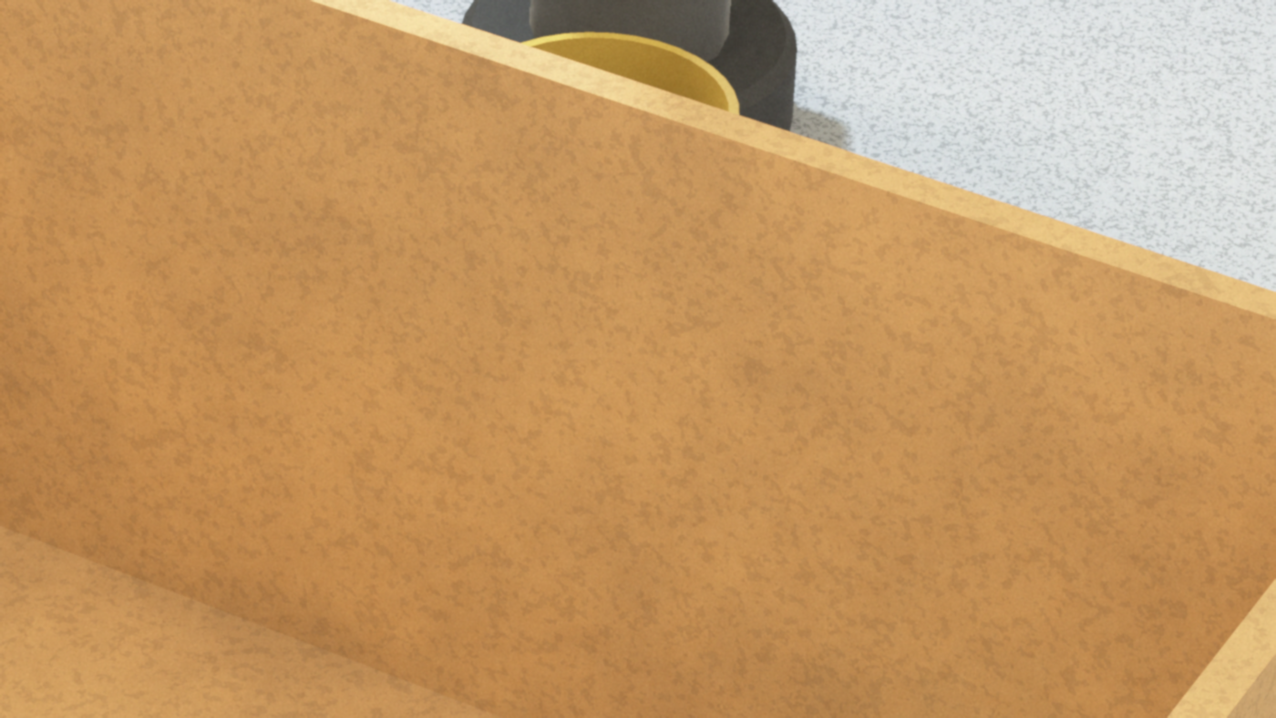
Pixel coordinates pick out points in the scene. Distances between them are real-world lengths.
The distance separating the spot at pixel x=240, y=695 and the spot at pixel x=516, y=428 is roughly 0.4 feet.
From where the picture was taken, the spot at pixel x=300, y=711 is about 5.2 feet away.
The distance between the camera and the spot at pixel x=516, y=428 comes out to 5.0 feet.
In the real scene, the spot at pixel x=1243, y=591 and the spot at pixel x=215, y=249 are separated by 1.0 feet, point to point.
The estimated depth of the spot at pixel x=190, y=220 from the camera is 5.1 feet.
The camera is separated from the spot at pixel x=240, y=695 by 5.2 feet.
